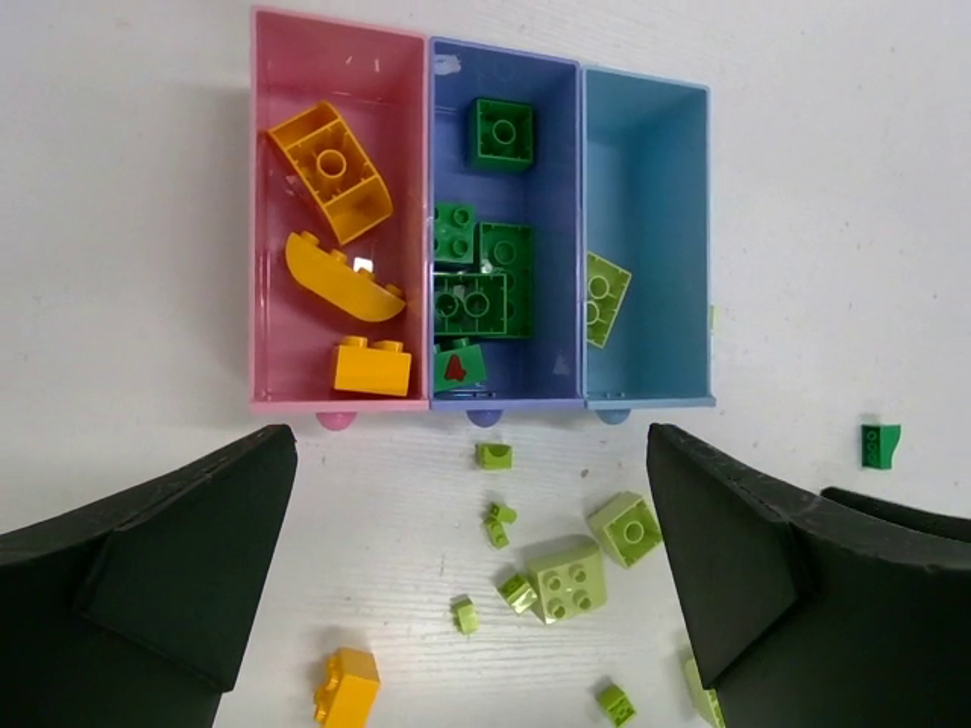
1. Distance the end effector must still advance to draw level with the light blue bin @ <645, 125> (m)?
Approximately 0.249 meters
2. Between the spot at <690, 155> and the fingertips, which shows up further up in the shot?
The spot at <690, 155>
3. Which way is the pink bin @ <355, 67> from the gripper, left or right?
Left
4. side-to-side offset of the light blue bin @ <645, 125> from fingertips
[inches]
Right 3.9 inches
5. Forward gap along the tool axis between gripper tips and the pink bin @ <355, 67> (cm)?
Approximately 21.2 centimeters
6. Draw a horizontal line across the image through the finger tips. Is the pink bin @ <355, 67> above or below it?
Above
